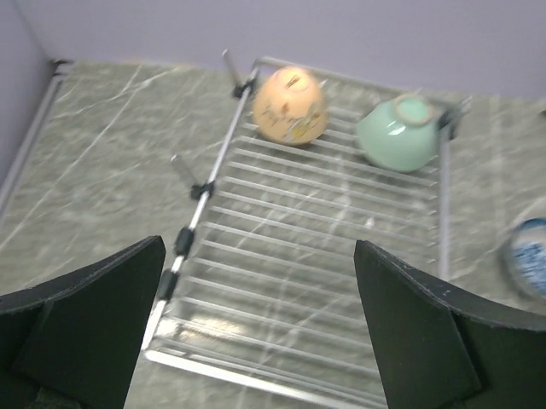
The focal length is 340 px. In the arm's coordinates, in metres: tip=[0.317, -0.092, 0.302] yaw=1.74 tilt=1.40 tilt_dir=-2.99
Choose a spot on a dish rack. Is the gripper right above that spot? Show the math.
Dish rack: at (260, 313)
Where the gripper would land: (241, 338)
Gap right in the image ≈ 0.021 m
Gap up in the image ≈ 0.031 m
Image right, in the arm's axes = (cos(yaw), sin(yaw)) = (cos(1.74), sin(1.74)) = (-0.168, 0.986)
Image up, in the arm's axes = (-sin(yaw), cos(yaw)) = (-0.986, -0.168)
Move = gap right × image right + gap up × image up = 0.021 × (-0.168, 0.986) + 0.031 × (-0.986, -0.168) = (-0.034, 0.015) m
Target = tip + move = (0.317, -0.092) + (-0.034, 0.015) = (0.283, -0.077) m
Length of the move = √((-0.034)² + 0.015²) = 0.037 m
Lined up (within 0.02 m)? 0.037 ≥ 0.02, so no
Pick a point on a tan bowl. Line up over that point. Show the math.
Tan bowl: at (288, 110)
Where the gripper would land: (241, 338)
Gap right in the image ≈ 0.042 m
Gap up in the image ≈ 0.272 m
Image right, in the arm's axes = (cos(yaw), sin(yaw)) = (cos(1.74), sin(1.74)) = (-0.168, 0.986)
Image up, in the arm's axes = (-sin(yaw), cos(yaw)) = (-0.986, -0.168)
Move = gap right × image right + gap up × image up = 0.042 × (-0.168, 0.986) + 0.272 × (-0.986, -0.168) = (-0.275, -0.004) m
Target = tip + move = (0.317, -0.092) + (-0.275, -0.004) = (0.042, -0.096) m
Length of the move = √((-0.275)² + (-0.004)²) = 0.275 m
Lined up to begin with (within 0.02 m)? 0.275 ≥ 0.02, so no
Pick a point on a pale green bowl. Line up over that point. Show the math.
Pale green bowl: at (397, 136)
Where the gripper would land: (241, 338)
Gap right in the image ≈ 0.189 m
Gap up in the image ≈ 0.244 m
Image right, in the arm's axes = (cos(yaw), sin(yaw)) = (cos(1.74), sin(1.74)) = (-0.168, 0.986)
Image up, in the arm's axes = (-sin(yaw), cos(yaw)) = (-0.986, -0.168)
Move = gap right × image right + gap up × image up = 0.189 × (-0.168, 0.986) + 0.244 × (-0.986, -0.168) = (-0.272, 0.145) m
Target = tip + move = (0.317, -0.092) + (-0.272, 0.145) = (0.045, 0.053) m
Length of the move = √((-0.272)² + 0.145²) = 0.308 m
Lined up to begin with (within 0.02 m)? 0.308 ≥ 0.02, so no
